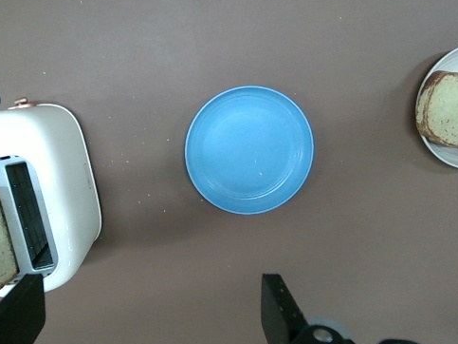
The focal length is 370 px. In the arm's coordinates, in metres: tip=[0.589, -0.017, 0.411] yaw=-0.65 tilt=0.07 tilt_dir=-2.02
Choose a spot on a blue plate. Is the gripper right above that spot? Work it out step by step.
Blue plate: pixel (250, 148)
Where the gripper would land: (167, 140)
Gap right in the image ≈ 0.131 m
Gap up in the image ≈ -0.015 m
Image right, in the arm's axes = (cos(yaw), sin(yaw)) = (cos(-0.65), sin(-0.65)) = (0.796, -0.605)
Image up, in the arm's axes = (-sin(yaw), cos(yaw)) = (0.605, 0.796)
Move = gap right × image right + gap up × image up = 0.131 × (0.796, -0.605) + (-0.015) × (0.605, 0.796) = (0.095, -0.091) m
New position = tip + move = (0.589, -0.017) + (0.095, -0.091) = (0.684, -0.108) m
Distance to move = √(0.095² + (-0.091)²) = 0.132 m
Lined up (within 0.02 m)? 0.132 ≥ 0.02, so no
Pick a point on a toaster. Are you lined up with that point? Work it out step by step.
Toaster: pixel (62, 167)
Where the gripper would land: (167, 140)
Gap right in the image ≈ -0.125 m
Gap up in the image ≈ -0.009 m
Image right, in the arm's axes = (cos(yaw), sin(yaw)) = (cos(-0.65), sin(-0.65)) = (0.796, -0.605)
Image up, in the arm's axes = (-sin(yaw), cos(yaw)) = (0.605, 0.796)
Move = gap right × image right + gap up × image up = -0.125 × (0.796, -0.605) + (-0.009) × (0.605, 0.796) = (-0.105, 0.068) m
New position = tip + move = (0.589, -0.017) + (-0.105, 0.068) = (0.484, 0.051) m
Distance to move = √((-0.105)² + 0.068²) = 0.125 m
Lined up (within 0.02 m)? 0.125 ≥ 0.02, so no
